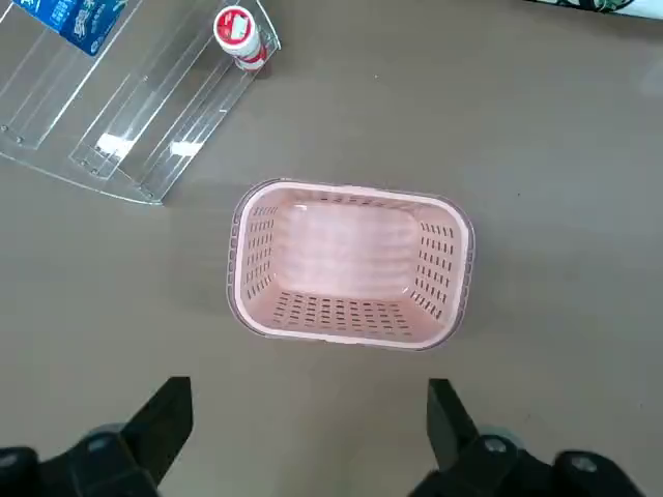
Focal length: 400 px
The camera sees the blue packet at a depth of fifteen inches.
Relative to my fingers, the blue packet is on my left.
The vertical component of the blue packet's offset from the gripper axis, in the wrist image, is ten inches up.
